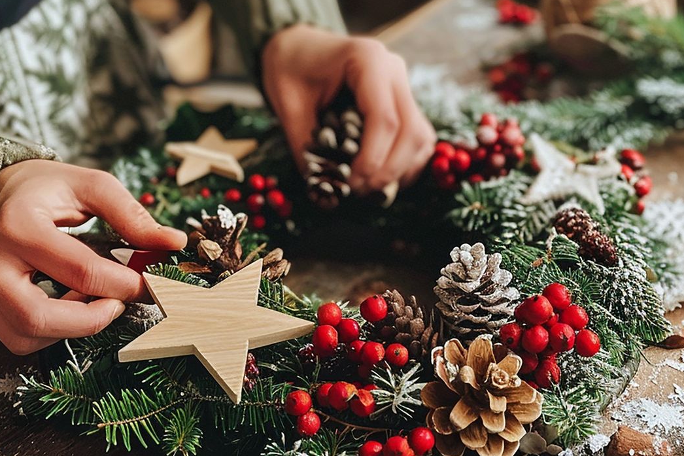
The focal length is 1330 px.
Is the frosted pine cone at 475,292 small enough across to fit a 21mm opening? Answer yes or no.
No.

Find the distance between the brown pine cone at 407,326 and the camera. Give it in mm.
700

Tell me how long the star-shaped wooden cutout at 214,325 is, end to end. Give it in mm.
101

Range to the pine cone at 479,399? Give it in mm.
671

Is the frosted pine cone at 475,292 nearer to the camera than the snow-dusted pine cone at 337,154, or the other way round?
frosted pine cone

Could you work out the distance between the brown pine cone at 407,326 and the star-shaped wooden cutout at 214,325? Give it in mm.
102

